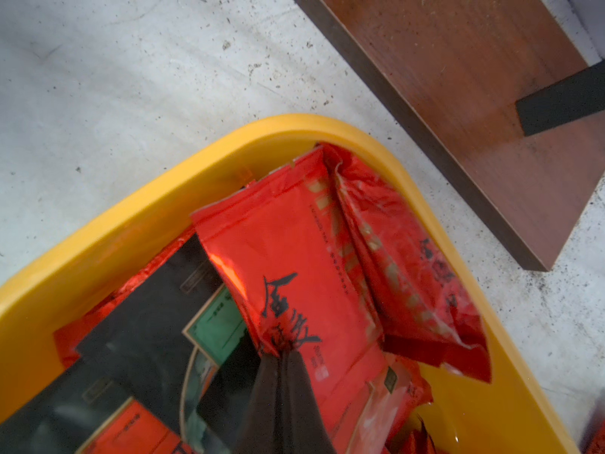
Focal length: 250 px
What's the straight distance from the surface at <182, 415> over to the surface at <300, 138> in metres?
0.098 meters.
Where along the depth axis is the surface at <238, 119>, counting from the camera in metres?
0.147 meters.
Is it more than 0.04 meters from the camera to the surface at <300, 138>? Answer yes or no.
Yes.
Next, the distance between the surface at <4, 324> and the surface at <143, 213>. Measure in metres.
0.044 meters.
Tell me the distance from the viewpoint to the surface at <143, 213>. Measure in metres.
0.073 meters.
